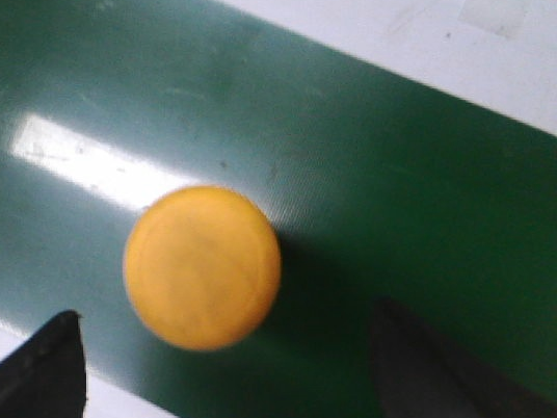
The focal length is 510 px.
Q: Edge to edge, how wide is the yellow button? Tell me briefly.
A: I'd say 3.8 centimeters.
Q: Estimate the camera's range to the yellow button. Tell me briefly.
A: The yellow button sits about 12.0 centimeters away.
